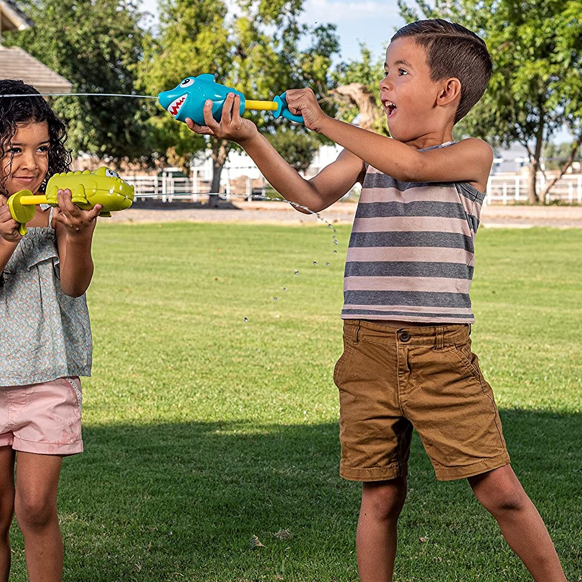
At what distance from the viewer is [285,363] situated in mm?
8516

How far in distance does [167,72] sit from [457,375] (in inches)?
1567

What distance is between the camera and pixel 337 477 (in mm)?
5348

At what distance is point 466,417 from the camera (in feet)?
10.4

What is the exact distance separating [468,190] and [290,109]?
591 mm

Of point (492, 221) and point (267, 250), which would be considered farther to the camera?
point (492, 221)

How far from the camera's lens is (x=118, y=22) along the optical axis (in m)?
45.5

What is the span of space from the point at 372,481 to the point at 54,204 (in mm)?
1143

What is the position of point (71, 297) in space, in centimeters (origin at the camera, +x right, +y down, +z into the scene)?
(-59, 2, 329)

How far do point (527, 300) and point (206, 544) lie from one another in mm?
8956

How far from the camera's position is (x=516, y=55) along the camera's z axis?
33749 mm

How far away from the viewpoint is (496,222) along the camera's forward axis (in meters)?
29.8

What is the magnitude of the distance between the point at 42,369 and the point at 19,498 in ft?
1.17

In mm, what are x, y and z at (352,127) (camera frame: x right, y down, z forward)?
(146, -390, 2943)

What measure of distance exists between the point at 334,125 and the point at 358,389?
0.74 meters

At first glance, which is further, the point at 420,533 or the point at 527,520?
the point at 420,533

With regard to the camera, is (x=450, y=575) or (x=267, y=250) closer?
(x=450, y=575)

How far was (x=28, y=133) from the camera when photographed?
327 cm

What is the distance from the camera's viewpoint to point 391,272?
3.21 metres

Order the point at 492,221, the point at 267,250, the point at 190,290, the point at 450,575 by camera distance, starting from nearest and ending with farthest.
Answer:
the point at 450,575 → the point at 190,290 → the point at 267,250 → the point at 492,221

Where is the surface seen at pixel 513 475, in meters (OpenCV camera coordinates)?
(0.58, 0.48, 3.27)

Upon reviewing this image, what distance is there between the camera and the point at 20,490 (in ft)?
10.7

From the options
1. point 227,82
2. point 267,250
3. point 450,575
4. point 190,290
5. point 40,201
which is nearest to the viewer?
point 40,201
